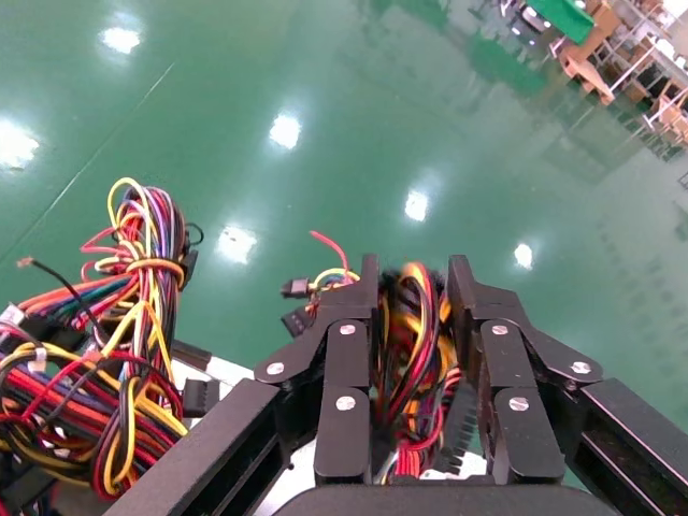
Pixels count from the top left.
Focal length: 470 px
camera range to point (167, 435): 19.1 centimetres
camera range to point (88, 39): 167.2 centimetres
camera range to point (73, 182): 134.4 centimetres
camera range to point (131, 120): 155.6 centimetres
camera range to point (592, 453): 9.3 centimetres
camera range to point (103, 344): 21.7 centimetres
